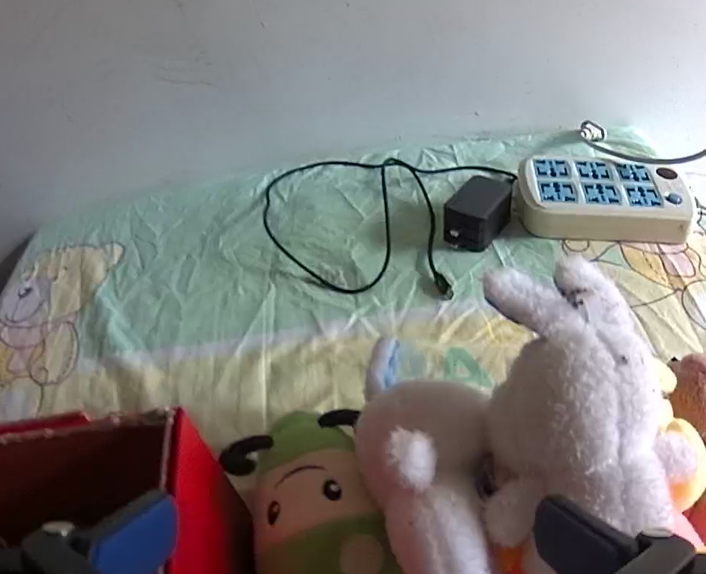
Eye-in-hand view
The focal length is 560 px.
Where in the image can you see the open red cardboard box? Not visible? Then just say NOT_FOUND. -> (x=201, y=464)
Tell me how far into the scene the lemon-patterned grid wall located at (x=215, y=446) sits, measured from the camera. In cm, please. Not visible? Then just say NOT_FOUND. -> NOT_FOUND
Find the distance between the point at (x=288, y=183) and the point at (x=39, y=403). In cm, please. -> 34.1
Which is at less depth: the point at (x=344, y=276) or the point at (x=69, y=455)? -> point at (x=69, y=455)
